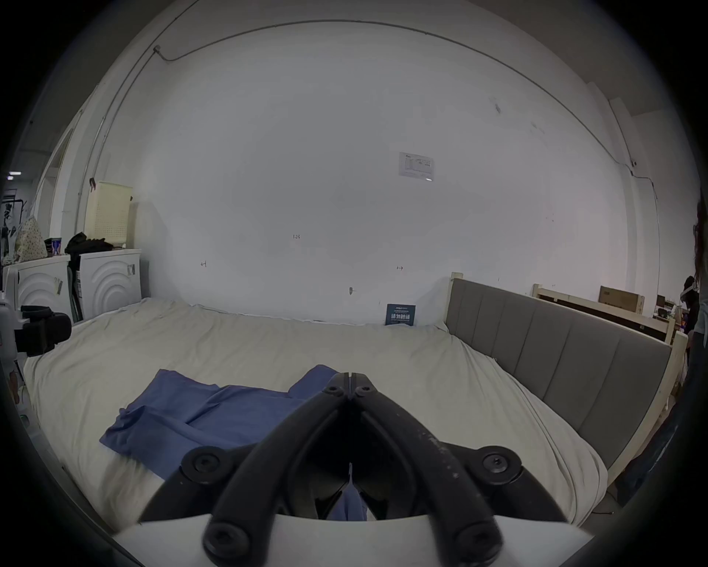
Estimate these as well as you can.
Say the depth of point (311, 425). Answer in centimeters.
6.3 cm.

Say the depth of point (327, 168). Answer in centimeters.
110.0 cm.

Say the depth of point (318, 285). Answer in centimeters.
119.5 cm.

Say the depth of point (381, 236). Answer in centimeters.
117.2 cm.

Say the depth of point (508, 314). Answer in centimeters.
63.1 cm.

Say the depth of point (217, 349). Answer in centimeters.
63.5 cm.

